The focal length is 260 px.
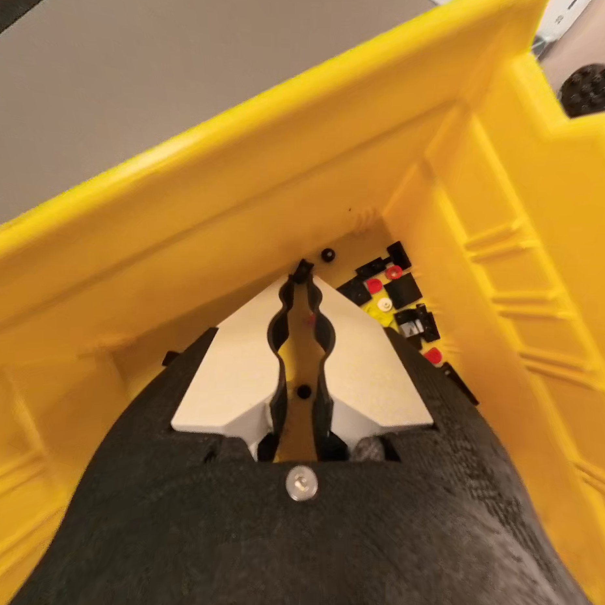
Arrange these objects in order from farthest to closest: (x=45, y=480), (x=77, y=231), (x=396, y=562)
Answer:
1. (x=45, y=480)
2. (x=77, y=231)
3. (x=396, y=562)

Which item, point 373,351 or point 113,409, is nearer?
point 373,351

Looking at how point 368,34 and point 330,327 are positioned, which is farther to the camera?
point 368,34

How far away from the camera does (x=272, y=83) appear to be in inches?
6.34

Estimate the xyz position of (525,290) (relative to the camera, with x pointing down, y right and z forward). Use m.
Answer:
(-0.004, 0.074, 0.086)

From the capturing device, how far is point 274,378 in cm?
7.6

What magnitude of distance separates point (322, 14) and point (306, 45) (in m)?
0.020

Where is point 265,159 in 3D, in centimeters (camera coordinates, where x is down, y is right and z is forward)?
(-3.6, -0.9, 6.7)

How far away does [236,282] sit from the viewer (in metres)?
0.145

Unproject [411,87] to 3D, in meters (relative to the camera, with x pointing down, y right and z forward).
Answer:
(-0.053, 0.027, 0.065)

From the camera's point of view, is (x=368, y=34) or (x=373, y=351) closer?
(x=373, y=351)

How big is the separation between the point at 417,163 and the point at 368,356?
0.260ft

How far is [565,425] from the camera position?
96mm

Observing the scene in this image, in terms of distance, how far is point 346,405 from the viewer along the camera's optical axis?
6.8cm

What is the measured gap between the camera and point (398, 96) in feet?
0.216

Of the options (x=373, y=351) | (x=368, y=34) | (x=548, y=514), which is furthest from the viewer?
(x=368, y=34)

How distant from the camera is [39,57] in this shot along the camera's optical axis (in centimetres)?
16.9

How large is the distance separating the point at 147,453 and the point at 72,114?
216 mm

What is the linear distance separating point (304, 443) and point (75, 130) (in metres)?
0.238

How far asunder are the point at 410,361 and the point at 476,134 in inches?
2.83

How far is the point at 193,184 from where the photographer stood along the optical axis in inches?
2.55

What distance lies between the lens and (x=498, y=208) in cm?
8.2

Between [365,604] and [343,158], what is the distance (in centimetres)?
9.8
